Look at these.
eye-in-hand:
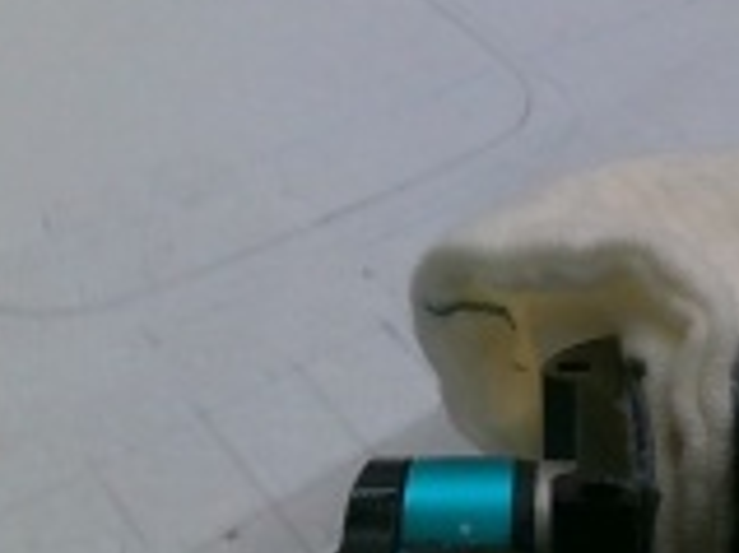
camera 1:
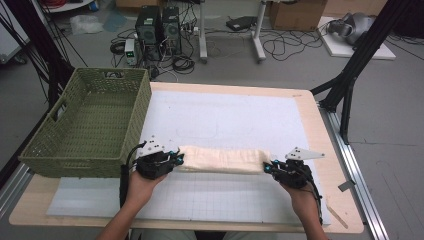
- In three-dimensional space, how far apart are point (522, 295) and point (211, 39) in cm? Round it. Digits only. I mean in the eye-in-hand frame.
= 16
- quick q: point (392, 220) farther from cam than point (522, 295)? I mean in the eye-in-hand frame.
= yes
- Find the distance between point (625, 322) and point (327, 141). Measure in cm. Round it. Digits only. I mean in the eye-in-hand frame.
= 13
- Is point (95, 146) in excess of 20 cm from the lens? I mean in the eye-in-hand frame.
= yes
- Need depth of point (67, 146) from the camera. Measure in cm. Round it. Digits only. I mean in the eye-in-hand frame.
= 24
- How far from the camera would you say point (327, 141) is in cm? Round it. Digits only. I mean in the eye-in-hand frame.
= 25
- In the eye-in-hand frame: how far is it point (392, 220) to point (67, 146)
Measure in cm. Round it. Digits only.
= 7
